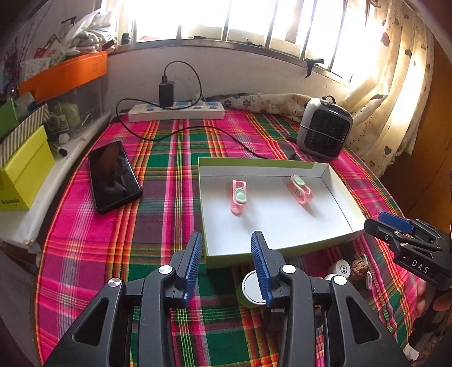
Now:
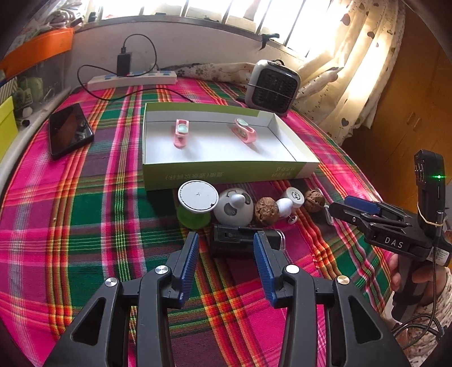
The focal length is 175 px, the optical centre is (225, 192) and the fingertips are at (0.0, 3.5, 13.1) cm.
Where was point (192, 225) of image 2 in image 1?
[250, 306]
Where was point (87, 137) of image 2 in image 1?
[134, 193]
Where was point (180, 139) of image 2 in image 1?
[238, 206]
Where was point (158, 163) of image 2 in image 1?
[222, 254]
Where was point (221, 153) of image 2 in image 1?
[279, 220]
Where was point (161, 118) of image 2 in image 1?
[215, 173]
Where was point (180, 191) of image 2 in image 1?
[244, 284]
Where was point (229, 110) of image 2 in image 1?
[284, 163]
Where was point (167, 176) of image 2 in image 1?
[229, 261]
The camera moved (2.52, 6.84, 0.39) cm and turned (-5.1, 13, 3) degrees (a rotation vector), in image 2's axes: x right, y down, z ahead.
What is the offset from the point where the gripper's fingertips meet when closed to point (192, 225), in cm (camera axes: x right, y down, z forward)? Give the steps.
In image 1: (250, 306)
Lens distortion: too large to triangulate
Depth by eye ≈ 15.2 cm
Right of the camera ≈ -3.0 cm
Down from the camera ≈ 3.0 cm
From the fingertips = (right, down, depth) - fingertips = (-3.0, 3.0, 15.2) - (0.0, 3.5, 13.1) = (-3.0, -0.5, 2.1) cm
Would closing now pinch that exact spot? no
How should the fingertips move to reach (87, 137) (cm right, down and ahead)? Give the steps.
In image 1: (134, 193)
Lens distortion: too large to triangulate
Depth by eye ≈ 17.9 cm
Right of the camera ≈ -19.6 cm
Down from the camera ≈ -7.7 cm
From the fingertips = (right, down, depth) - fingertips = (-19.6, -7.7, 17.9) - (0.0, 3.5, 13.1) = (-19.6, -11.2, 4.8) cm
Would closing now pinch that exact spot? no
